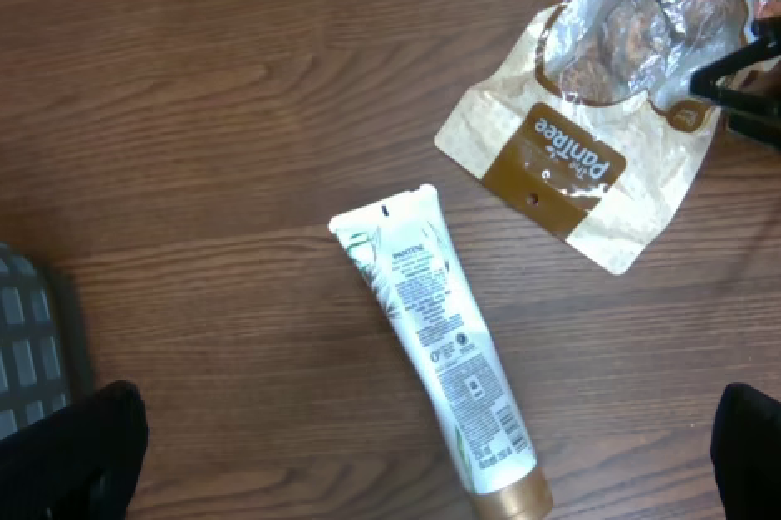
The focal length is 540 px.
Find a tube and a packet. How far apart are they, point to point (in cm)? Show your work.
Tube: at (394, 238), depth ≈ 34.5 cm
Packet: at (579, 132), depth ≈ 35.4 cm
Difference across the image ≈ 13.9 cm
Depth difference = 35.4 - 34.5 = 0.9 cm
Distance = √(difference across the image² + depth difference²) = √(13.9² + 0.9²) = 13.9 cm
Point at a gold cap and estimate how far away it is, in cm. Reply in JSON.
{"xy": [524, 494], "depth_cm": 31.2}
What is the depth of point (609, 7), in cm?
34.9
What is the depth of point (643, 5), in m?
0.343
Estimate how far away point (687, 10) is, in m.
0.340
